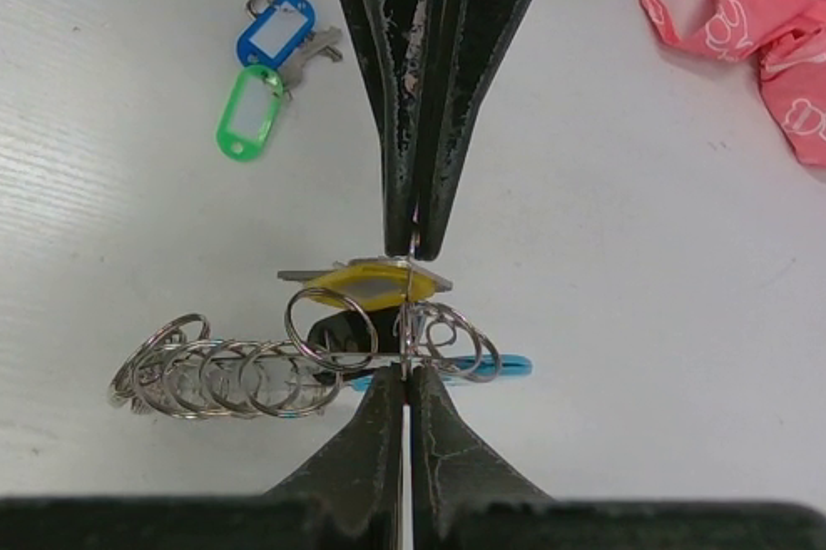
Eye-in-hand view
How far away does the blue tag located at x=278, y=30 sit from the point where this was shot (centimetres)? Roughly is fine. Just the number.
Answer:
32
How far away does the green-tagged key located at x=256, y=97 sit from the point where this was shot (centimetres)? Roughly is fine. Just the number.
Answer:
31
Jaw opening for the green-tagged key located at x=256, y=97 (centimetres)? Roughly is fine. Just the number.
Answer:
2
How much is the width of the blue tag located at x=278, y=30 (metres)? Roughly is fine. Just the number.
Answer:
0.02
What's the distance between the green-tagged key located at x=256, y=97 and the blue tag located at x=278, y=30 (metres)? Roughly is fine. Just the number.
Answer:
0.04
